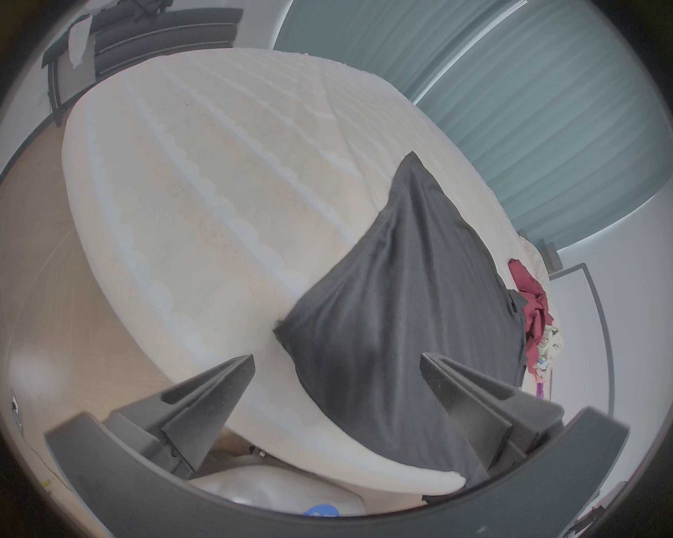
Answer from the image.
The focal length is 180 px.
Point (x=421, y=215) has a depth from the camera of 0.244 m.
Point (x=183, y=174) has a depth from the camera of 0.120 m.
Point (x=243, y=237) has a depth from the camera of 0.131 m.
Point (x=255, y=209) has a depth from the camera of 0.143 m.
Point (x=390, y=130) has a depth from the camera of 0.366 m.
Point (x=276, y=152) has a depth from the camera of 0.175 m.
